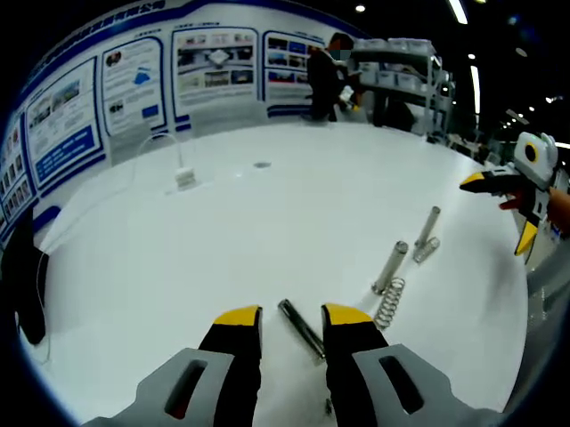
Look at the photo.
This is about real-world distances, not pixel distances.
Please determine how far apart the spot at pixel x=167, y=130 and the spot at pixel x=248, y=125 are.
Looks like 1.172 m.

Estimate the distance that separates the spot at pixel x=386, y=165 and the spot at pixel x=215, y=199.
Around 0.419 m, point to point.

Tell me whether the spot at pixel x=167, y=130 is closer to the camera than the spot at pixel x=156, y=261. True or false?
false

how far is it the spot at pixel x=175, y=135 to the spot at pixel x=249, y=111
Looks like 1.155 m.

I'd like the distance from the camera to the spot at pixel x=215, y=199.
About 0.288 m.

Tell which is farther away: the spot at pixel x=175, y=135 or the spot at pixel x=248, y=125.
Farther: the spot at pixel x=175, y=135

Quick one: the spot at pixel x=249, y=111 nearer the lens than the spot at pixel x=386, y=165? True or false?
false

